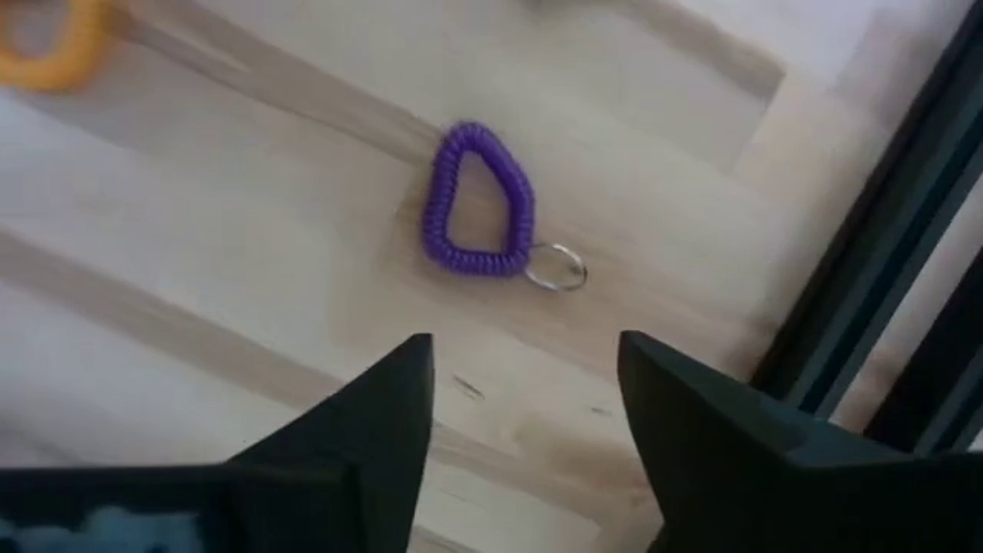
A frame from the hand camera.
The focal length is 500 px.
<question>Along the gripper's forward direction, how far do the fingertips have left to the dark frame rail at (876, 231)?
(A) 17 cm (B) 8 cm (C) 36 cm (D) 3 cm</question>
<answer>(B) 8 cm</answer>
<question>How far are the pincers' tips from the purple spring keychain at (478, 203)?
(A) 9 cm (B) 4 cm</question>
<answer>(A) 9 cm</answer>
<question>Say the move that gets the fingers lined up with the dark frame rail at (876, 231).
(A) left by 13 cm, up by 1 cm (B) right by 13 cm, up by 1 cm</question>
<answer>(B) right by 13 cm, up by 1 cm</answer>
